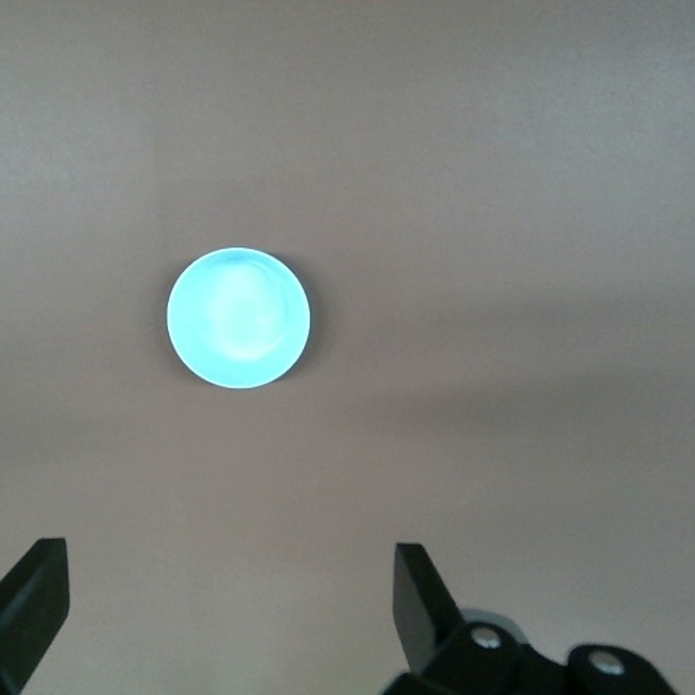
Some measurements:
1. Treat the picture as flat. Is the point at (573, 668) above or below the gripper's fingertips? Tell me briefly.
In the picture, the point at (573, 668) is below the gripper's fingertips.
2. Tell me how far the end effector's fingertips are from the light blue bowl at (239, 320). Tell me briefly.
About 14.2 inches straight-line.
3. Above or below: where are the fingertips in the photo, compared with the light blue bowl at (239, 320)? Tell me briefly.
The fingertips appear below the light blue bowl at (239, 320) in the photo.
